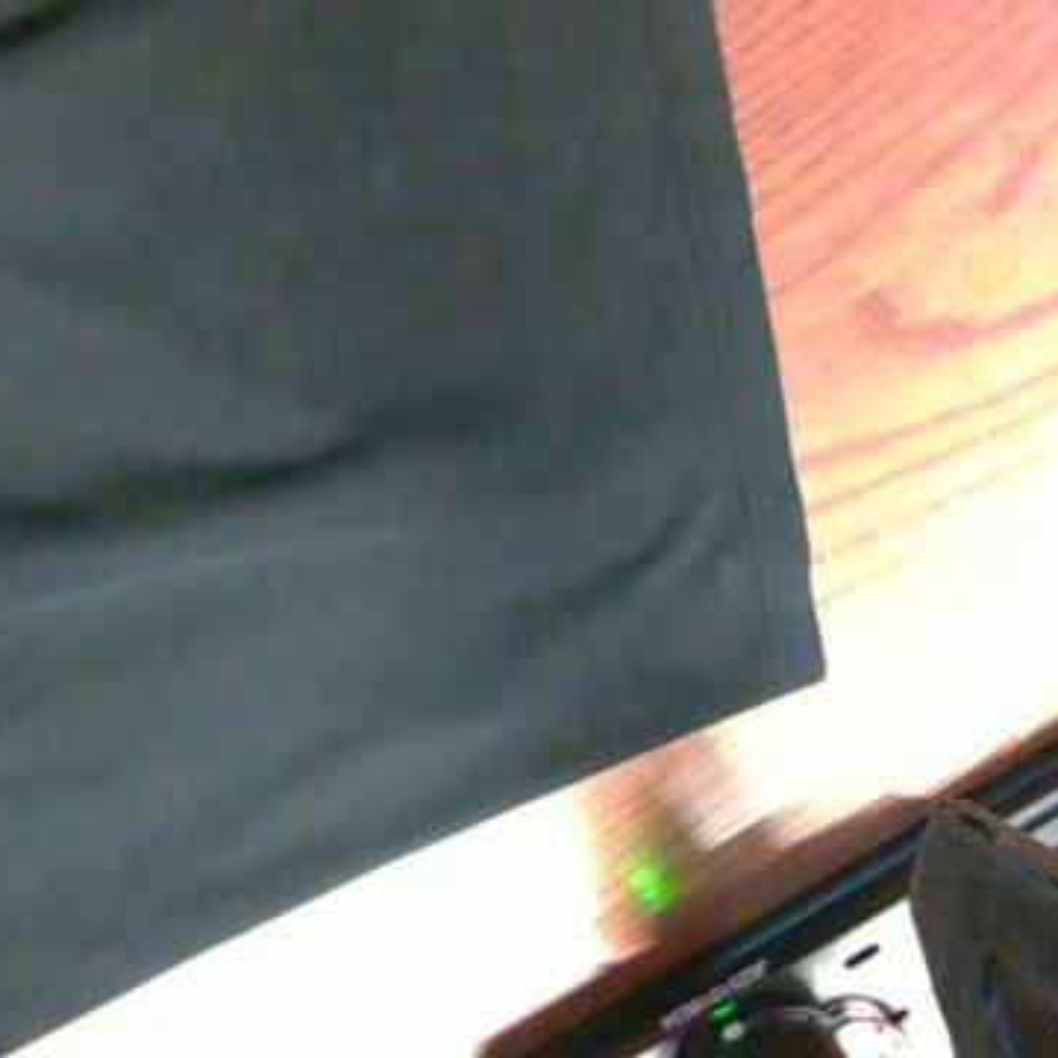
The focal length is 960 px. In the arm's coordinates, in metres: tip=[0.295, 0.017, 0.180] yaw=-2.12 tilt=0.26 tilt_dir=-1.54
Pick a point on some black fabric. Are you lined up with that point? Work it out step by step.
Black fabric: at (151, 430)
Going straight down, the gripper lands at: (308, 460)
Offset right in the picture ≈ -0.043 m
Offset up in the picture ≈ 0.010 m
Picture right, in the arm's axes = (cos(yaw), sin(yaw)) = (cos(-2.12), sin(-2.12)) = (-0.522, -0.853)
Picture up, in the arm's axes = (-sin(yaw), cos(yaw)) = (0.853, -0.522)
Move = offset right × picture right + offset up × picture up = -0.043 × (-0.522, -0.853) + 0.010 × (0.853, -0.522) = (0.031, 0.031) m
Goal = tip + move = (0.295, 0.017) + (0.031, 0.031) = (0.326, 0.048) m
Length of the move = √(0.031² + 0.031²) = 0.044 m
Lined up (within 0.02 m)? 0.044 ≥ 0.02, so no
